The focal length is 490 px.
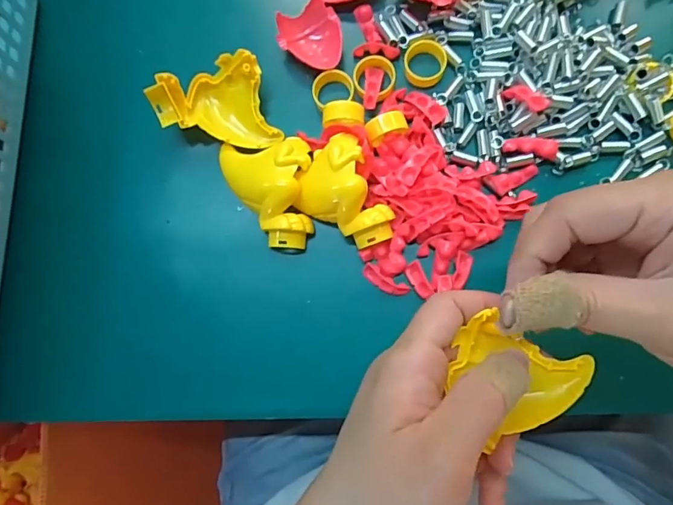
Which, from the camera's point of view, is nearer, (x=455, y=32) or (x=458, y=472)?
(x=458, y=472)

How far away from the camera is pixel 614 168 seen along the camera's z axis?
291 mm

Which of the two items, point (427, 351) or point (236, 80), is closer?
point (427, 351)

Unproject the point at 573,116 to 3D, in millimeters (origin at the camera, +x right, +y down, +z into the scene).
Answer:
(140, -81, 288)

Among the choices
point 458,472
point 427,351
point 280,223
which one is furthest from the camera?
point 280,223

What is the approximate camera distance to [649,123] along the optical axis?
0.29 meters

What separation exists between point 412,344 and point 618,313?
76 millimetres

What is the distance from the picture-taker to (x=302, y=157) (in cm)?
28.8

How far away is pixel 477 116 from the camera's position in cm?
29.2

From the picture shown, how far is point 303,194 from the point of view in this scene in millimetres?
287

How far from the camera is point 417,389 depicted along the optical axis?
187 mm

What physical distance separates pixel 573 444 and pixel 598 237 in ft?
0.99

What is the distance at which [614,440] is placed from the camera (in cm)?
42.0

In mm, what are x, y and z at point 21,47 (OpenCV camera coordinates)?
(-202, -132, 312)

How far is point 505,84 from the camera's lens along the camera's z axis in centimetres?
29.7

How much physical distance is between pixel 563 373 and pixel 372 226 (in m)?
0.13

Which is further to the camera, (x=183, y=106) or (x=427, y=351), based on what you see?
(x=183, y=106)

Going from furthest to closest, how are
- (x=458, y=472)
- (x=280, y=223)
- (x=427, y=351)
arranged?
1. (x=280, y=223)
2. (x=427, y=351)
3. (x=458, y=472)

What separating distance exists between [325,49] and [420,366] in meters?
0.21

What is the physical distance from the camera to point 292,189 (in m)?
0.28

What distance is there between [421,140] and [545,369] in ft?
0.49

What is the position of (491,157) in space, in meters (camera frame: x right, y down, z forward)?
(0.093, -0.057, 0.293)

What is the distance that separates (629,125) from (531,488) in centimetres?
26.2
